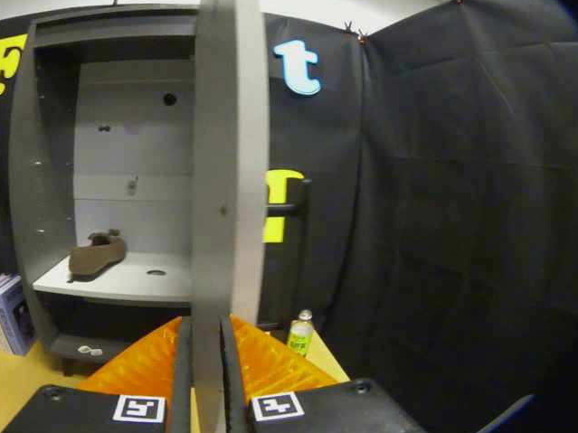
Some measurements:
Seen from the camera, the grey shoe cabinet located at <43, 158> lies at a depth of 427mm.
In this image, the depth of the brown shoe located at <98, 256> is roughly 491mm.
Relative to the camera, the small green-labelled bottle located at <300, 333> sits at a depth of 689mm.
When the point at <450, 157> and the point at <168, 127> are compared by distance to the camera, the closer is the point at <168, 127>.
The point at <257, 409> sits 67mm from the camera.
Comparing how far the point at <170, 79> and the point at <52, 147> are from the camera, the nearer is the point at <52, 147>.
